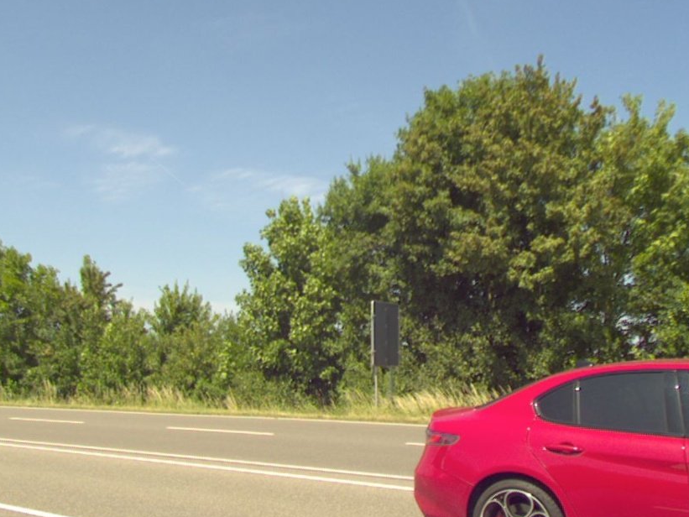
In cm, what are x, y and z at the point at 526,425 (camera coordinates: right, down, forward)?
(123, 111, 571)

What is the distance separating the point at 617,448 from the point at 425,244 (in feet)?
59.4

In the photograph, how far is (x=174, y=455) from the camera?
42.1ft

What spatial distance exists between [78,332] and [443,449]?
100 feet

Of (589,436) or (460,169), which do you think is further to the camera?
(460,169)

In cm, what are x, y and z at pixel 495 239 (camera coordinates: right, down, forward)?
(407, -46, 2341)

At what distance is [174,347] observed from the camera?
99.1ft

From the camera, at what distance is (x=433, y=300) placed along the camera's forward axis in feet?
78.8

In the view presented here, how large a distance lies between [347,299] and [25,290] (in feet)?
56.2

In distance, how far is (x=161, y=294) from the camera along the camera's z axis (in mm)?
34095

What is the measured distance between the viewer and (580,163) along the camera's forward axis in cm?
2044

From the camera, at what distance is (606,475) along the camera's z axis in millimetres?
5298

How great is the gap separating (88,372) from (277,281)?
10.7 metres

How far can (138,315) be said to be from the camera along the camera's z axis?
38407 millimetres

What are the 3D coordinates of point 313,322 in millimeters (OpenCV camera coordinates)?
(-1033, 2015, 26769)

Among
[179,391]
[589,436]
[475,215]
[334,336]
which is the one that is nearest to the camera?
[589,436]

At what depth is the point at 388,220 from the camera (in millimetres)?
26103

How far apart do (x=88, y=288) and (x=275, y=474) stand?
86.6 feet

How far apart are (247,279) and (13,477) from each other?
18.1m

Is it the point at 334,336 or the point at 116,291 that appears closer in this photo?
the point at 334,336

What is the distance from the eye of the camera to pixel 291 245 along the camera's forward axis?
26.9 meters

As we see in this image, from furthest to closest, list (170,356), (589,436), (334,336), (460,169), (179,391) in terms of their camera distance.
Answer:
(170,356) > (179,391) > (334,336) > (460,169) > (589,436)

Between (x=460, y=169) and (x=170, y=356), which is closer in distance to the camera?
(x=460, y=169)
